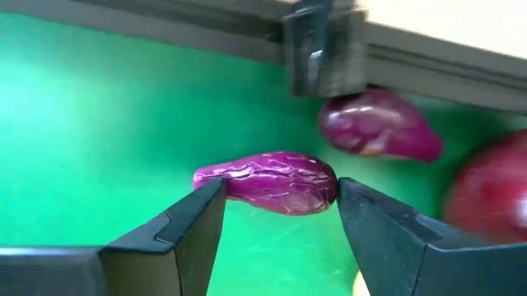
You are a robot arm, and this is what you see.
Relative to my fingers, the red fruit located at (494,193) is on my right.
